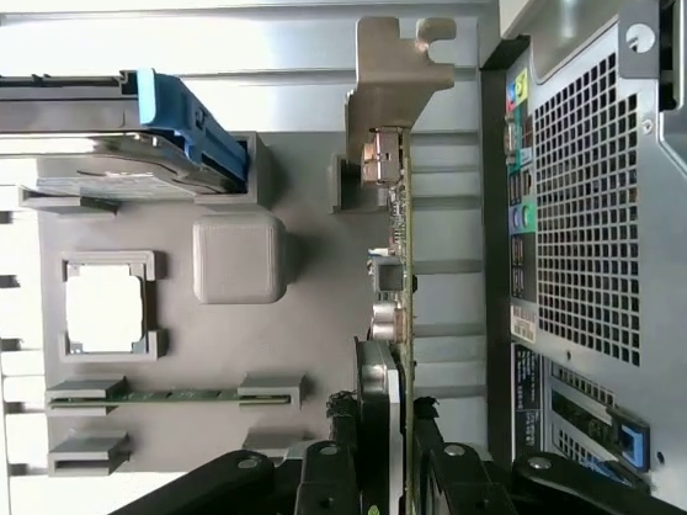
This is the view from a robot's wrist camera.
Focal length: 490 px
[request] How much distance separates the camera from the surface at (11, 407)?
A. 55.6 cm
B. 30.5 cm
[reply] B
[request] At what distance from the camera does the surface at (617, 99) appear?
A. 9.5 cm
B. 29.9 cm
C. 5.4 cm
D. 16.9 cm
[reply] D
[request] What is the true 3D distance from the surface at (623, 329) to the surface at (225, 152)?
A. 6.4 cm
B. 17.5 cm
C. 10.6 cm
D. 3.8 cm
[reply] B
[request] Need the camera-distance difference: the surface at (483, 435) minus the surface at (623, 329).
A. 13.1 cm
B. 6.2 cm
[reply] A
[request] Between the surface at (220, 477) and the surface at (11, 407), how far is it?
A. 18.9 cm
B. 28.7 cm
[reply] B
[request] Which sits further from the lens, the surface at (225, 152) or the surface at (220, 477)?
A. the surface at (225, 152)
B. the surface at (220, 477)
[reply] A
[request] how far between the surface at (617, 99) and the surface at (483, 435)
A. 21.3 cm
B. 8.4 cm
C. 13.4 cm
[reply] A
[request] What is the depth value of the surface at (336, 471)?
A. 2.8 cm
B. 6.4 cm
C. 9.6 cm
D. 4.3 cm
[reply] C
